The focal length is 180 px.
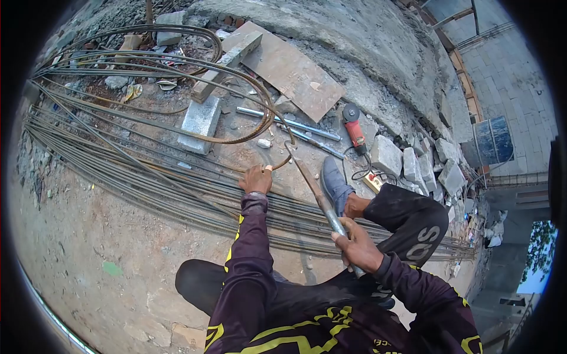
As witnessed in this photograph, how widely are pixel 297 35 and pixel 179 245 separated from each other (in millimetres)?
1066

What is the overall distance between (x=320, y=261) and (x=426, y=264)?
1.147m

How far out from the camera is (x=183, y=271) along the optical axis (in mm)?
328

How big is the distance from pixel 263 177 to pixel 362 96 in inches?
28.13

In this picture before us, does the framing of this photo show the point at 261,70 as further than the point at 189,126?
Yes

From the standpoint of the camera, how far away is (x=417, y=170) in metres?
1.041

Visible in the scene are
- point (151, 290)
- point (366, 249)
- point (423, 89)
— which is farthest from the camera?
point (423, 89)

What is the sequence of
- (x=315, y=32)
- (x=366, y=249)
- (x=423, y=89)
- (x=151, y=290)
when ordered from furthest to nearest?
1. (x=423, y=89)
2. (x=315, y=32)
3. (x=151, y=290)
4. (x=366, y=249)

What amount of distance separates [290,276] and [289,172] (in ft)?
1.461

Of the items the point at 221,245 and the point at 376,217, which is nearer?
the point at 376,217

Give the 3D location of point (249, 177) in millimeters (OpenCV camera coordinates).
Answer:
(-110, -13, 544)

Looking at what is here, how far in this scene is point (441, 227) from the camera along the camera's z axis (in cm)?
30.1

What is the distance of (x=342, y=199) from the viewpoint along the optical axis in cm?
69.1

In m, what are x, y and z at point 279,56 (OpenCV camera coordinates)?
(-0.029, -0.543, 0.650)

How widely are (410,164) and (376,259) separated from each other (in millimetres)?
906

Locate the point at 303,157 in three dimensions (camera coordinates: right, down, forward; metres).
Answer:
(0.075, -0.104, 0.764)

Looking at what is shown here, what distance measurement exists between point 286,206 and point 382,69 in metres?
0.931

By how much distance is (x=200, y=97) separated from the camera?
18.59 inches

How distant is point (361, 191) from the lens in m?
0.866

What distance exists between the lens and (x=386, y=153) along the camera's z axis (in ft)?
3.030

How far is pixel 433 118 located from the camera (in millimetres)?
979

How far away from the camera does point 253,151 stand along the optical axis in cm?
68.5
